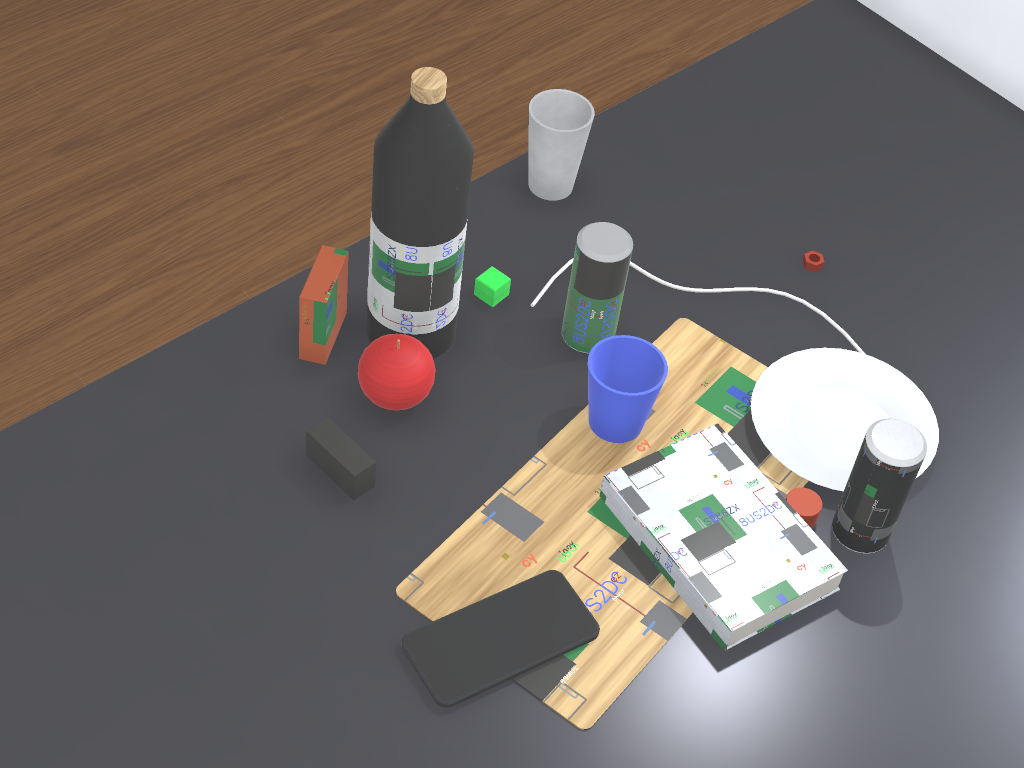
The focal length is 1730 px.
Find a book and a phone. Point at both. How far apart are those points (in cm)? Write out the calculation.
Book: at (722, 535), depth ≈ 151.9 cm
Phone: at (499, 638), depth ≈ 145.3 cm
Difference in the image plane ≈ 21.2 cm
Depth difference = 151.9 − 145.3 = 6.6 cm
Distance = √(difference in the image plane² + depth difference²) = √(21.2² + 6.6²) = 22.2 cm
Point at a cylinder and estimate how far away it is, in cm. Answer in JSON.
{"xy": [805, 504], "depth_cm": 156.2}
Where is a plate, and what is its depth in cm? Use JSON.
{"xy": [833, 410], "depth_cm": 166.5}
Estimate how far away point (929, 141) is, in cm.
195.7
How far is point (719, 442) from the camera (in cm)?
159.0
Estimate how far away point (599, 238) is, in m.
1.606
